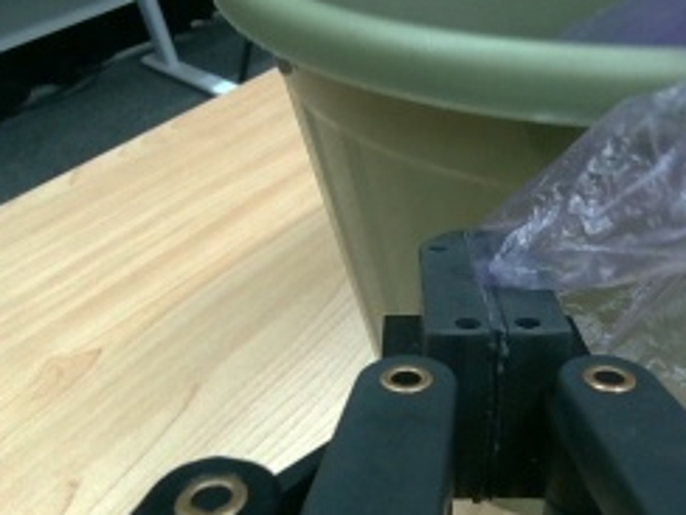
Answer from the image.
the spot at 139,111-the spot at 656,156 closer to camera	the spot at 656,156
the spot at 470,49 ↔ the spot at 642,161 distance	30 mm
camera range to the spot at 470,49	88 mm
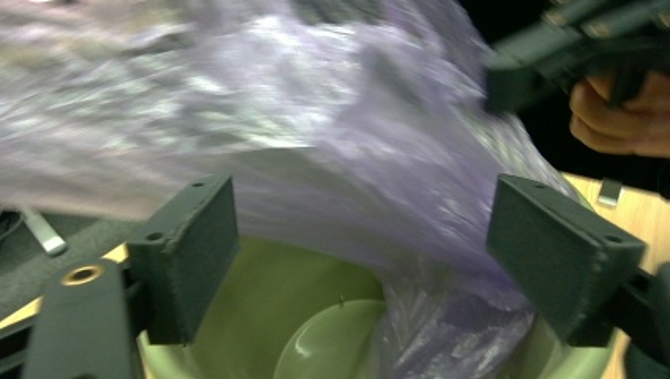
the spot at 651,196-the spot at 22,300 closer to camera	the spot at 651,196
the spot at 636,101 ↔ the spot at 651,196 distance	352 mm
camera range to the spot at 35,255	1398 mm
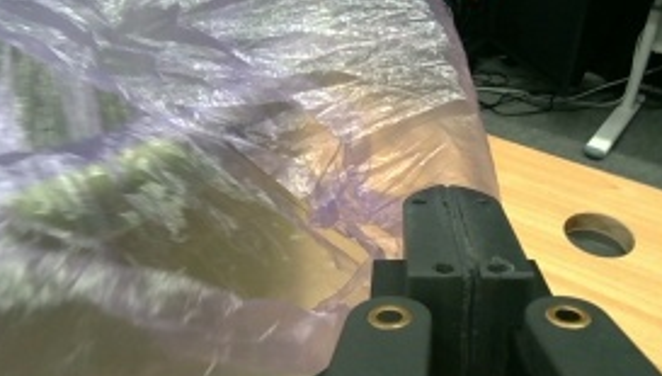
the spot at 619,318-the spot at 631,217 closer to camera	the spot at 619,318
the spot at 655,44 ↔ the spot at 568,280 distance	1654 mm
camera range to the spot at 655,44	1599 mm
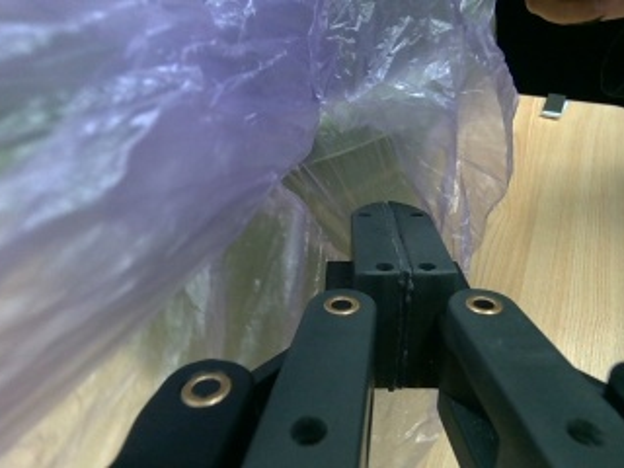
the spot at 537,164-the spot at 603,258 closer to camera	the spot at 603,258
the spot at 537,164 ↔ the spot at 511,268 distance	149 mm
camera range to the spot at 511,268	307 mm
